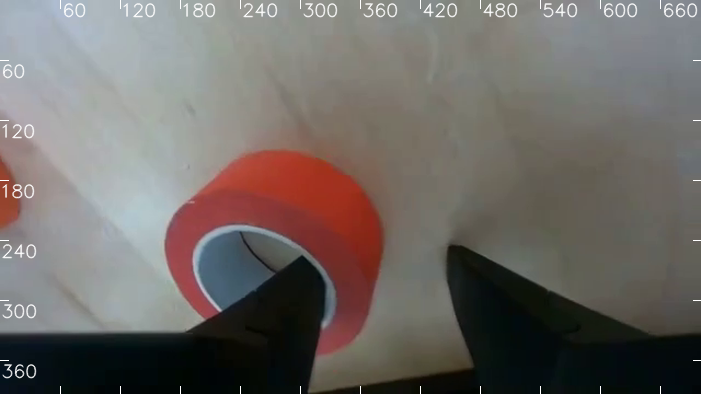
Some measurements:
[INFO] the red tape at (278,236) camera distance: 8.0 centimetres
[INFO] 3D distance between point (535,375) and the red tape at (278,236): 5.8 centimetres
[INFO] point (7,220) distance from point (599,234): 18.5 centimetres
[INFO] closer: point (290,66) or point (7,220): Point (290,66)
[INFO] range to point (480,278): 8.2 centimetres
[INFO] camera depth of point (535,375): 6.3 centimetres
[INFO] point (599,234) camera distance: 8.1 centimetres
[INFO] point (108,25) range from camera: 8.0 centimetres
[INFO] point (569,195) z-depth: 7.8 centimetres
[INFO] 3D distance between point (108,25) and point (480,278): 10.5 centimetres
